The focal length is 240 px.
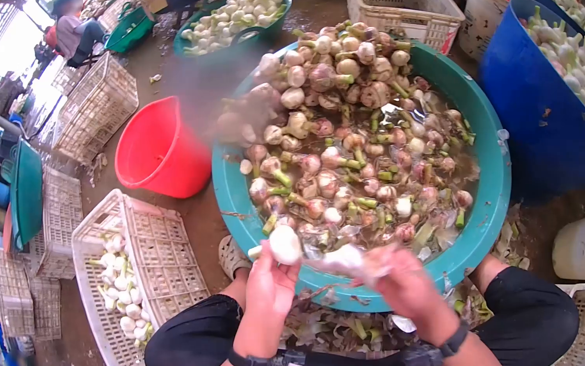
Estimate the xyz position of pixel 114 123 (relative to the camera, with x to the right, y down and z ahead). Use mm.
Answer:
(-962, -326, 1002)

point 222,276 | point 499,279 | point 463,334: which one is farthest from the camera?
point 222,276

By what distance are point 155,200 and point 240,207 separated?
1.673 feet

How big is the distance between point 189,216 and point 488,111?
98.9 centimetres

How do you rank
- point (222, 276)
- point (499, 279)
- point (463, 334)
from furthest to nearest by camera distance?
point (222, 276)
point (499, 279)
point (463, 334)

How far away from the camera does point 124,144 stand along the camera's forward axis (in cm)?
62.8

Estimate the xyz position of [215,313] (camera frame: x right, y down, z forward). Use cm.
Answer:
(-15.7, 25.6, 40.9)

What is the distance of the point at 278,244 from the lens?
0.330 metres

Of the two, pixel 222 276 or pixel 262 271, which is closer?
pixel 262 271

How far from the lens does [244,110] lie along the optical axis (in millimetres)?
567

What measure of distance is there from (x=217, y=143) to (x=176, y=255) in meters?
0.359

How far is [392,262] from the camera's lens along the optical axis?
0.783 feet

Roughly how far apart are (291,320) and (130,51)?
79.72 inches

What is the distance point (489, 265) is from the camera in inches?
14.31

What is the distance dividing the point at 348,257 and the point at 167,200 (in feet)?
2.499

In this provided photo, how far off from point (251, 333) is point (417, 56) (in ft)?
2.647

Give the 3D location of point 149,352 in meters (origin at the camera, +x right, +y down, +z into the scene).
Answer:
(-0.238, 0.269, 0.261)

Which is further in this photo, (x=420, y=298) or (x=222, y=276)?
(x=222, y=276)

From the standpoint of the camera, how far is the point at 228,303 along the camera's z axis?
17.94 inches

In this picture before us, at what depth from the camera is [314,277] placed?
0.521 m

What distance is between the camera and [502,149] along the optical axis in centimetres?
42.5

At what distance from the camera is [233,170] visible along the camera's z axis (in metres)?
0.581
